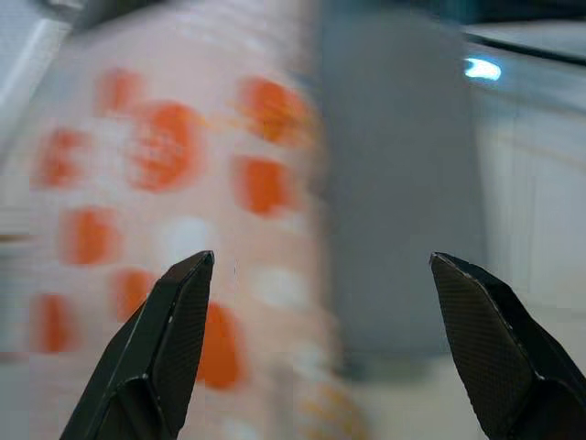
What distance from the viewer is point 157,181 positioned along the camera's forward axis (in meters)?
0.316

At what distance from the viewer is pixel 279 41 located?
1.195 ft

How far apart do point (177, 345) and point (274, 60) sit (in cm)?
32.7

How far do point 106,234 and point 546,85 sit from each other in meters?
0.954

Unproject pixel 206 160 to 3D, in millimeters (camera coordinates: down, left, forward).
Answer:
(-45, 76, 315)

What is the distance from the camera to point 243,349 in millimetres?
273

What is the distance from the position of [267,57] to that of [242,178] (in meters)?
0.131

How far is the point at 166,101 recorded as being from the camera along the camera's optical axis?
1.121 ft

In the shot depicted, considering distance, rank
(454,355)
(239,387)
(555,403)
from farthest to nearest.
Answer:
(239,387) > (454,355) > (555,403)

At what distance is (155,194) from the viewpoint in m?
0.313

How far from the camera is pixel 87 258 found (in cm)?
32.0

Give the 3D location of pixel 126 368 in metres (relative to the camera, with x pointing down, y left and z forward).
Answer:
(0.029, 0.031, 0.068)

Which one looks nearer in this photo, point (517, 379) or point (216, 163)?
point (517, 379)

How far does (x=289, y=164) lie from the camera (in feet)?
1.066

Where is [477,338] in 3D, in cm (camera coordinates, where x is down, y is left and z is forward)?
(3.0, -4.3, 8.8)

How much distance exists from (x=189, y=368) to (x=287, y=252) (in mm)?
208

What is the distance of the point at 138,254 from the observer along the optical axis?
0.303m

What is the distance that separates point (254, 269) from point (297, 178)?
0.291ft

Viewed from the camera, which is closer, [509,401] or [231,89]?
[509,401]

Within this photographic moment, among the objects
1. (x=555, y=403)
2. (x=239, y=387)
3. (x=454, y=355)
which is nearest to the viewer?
(x=555, y=403)

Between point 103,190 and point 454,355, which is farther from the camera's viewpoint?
point 103,190

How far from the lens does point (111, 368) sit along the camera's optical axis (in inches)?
2.70

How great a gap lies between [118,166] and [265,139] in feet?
0.441
